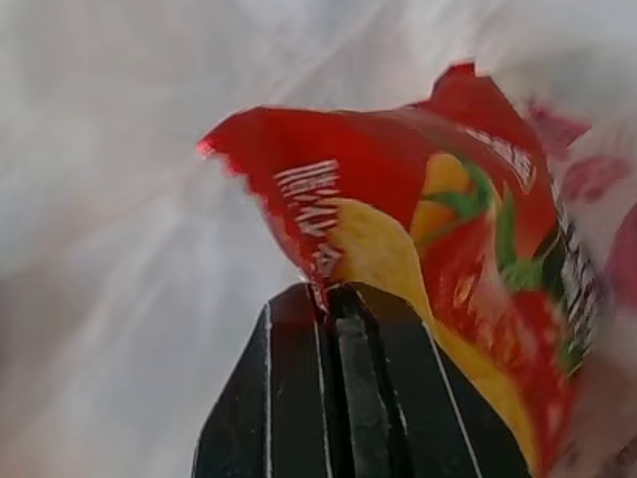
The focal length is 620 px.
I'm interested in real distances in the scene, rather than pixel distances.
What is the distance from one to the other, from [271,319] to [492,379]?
0.079 meters

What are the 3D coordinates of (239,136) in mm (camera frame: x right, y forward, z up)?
(-14, 104, 18)

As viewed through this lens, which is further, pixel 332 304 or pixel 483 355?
pixel 483 355

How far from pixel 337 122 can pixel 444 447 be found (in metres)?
0.066

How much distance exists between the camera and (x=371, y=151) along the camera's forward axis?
4.45 inches

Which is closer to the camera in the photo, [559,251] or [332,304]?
[332,304]

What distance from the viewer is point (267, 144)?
103mm

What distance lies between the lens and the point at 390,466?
0.064 metres

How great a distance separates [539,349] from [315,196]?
0.088 metres

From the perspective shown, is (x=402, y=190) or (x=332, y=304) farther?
(x=402, y=190)

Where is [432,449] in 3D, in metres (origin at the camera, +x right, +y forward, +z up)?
(0.011, 0.063, -0.021)

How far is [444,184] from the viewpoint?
0.130m

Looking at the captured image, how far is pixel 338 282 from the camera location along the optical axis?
0.094 metres

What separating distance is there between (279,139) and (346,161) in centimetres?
1.2

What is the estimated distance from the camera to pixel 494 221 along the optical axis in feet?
0.479

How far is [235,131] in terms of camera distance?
0.105 m

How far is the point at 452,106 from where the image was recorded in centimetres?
16.8

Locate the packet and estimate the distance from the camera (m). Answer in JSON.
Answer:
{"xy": [455, 245], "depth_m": 0.132}
